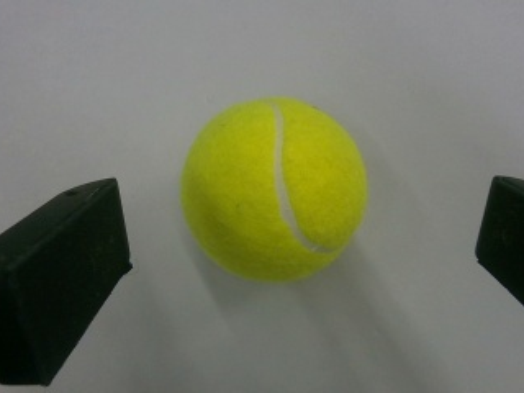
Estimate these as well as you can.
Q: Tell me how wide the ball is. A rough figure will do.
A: Around 61 mm.
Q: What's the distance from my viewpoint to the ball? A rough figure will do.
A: Around 103 mm.
